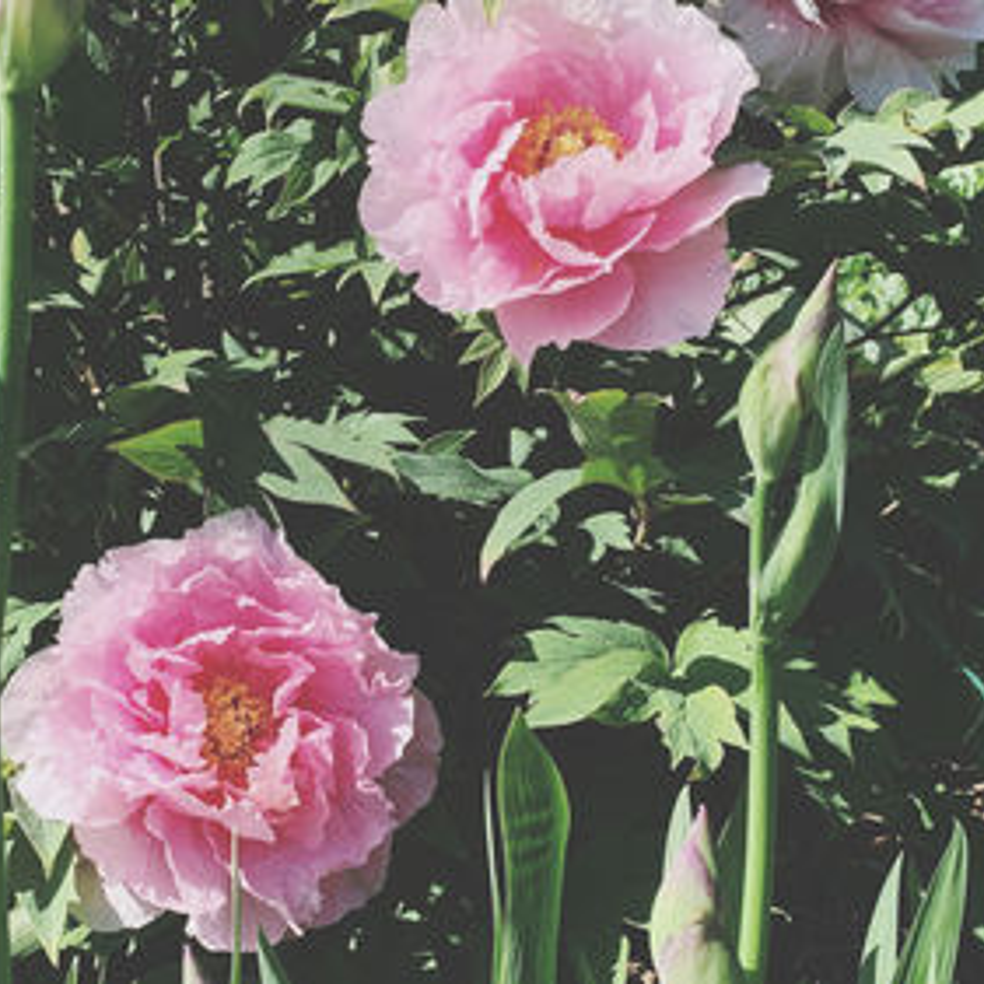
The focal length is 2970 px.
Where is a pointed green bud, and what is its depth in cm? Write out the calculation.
Location: (786, 383)
Edge pixels: (758, 477), (831, 264)
Size in the image = sqrt((831 - 758)^2 + (477 - 264)^2) = 225 px
Real size: about 6.9 cm
Depth = focal length * real size / size in the image = 2970 * 6.9 / 225 = 91.1 cm
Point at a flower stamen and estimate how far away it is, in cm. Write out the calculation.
Location: (562, 138)
Edge pixels: (509, 155), (607, 124)
Size in the image = sqrt((607 - 509)^2 + (155 - 124)^2) = 103 px
Real size: about 4.1 cm
Depth = focal length * real size / size in the image = 2970 * 4.1 / 103 = 118.2 cm
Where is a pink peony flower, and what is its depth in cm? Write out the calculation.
Location: (222, 733)
Edge pixels: (64, 607), (383, 866)
Size in the image = sqrt((383 - 64)^2 + (866 - 607)^2) = 411 px
Real size: about 16.3 cm
Depth = focal length * real size / size in the image = 2970 * 16.3 / 411 = 117.8 cm
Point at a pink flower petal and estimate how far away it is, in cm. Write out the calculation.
Location: (674, 295)
Edge pixels: (618, 348), (723, 225)
Size in the image = sqrt((723 - 618)^2 + (348 - 225)^2) = 162 px
Real size: about 6.3 cm
Depth = focal length * real size / size in the image = 2970 * 6.3 / 162 = 115.5 cm
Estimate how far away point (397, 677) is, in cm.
120.6
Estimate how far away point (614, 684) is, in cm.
125.8
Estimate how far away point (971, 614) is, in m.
1.46
